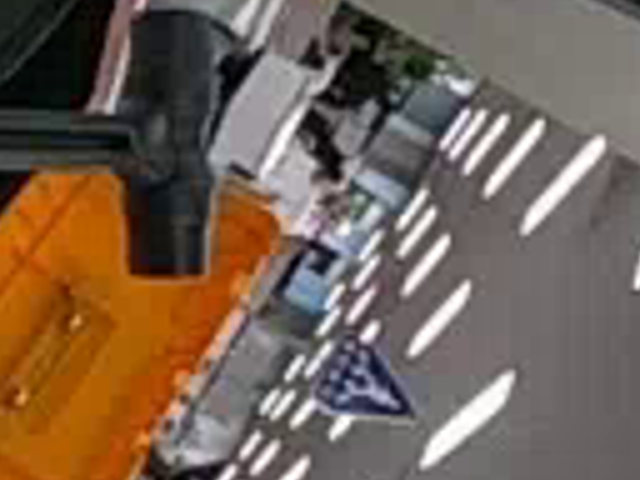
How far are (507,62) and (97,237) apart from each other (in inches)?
86.00

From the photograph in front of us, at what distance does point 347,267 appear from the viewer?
11150 mm

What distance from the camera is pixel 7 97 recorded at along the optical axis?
2.590ft

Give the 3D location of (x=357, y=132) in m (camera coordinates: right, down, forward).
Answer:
(0.331, -1.089, 11.109)

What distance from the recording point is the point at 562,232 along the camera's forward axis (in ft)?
24.537

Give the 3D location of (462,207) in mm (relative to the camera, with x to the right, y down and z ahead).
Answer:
(1230, -319, 10352)

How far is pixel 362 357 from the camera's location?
5729 millimetres

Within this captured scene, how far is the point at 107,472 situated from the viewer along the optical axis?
70.6cm

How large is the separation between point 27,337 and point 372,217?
10.534m

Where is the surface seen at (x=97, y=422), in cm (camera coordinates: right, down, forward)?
(-15.2, 12.4, 73.5)

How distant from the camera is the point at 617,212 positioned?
6.726 meters

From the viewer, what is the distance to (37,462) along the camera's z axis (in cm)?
70.7

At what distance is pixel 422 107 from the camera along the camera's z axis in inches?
444.06

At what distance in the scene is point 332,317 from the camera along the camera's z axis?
1096.1 centimetres
